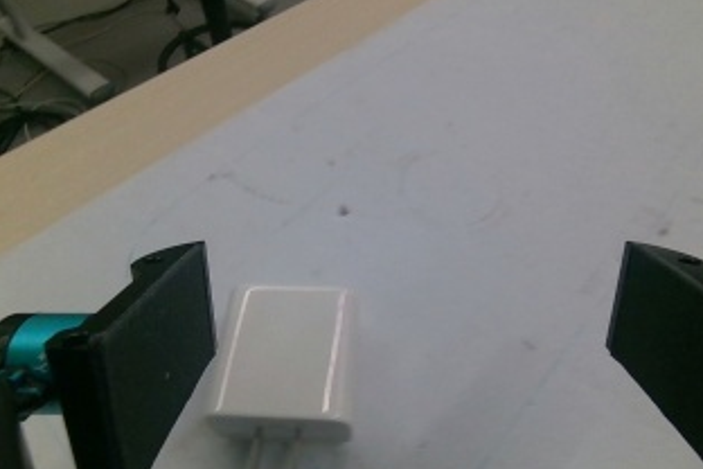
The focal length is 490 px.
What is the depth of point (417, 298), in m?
0.20
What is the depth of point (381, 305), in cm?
20.2
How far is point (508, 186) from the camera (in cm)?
24.2
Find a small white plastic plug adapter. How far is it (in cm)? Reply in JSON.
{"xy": [287, 361], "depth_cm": 15.7}
